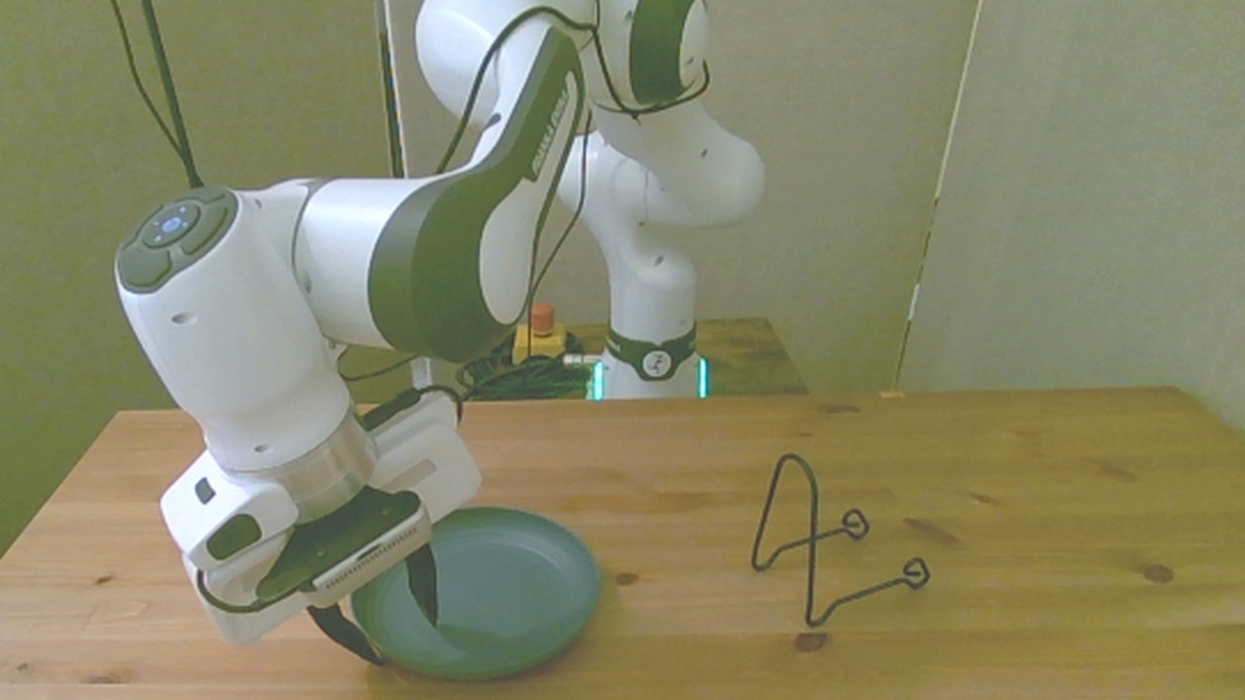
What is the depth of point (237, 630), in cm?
56.8
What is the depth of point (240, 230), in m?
0.439
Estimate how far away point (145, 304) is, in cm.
43.4
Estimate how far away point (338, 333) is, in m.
0.517
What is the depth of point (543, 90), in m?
0.535
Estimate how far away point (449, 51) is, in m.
0.597
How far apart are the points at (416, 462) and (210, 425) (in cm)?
14.2
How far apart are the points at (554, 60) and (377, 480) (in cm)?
28.3
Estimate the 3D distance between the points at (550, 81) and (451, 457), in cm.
24.2
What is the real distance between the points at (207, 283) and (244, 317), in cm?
2.4
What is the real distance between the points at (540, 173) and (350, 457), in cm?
20.2
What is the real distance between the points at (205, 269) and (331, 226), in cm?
8.2
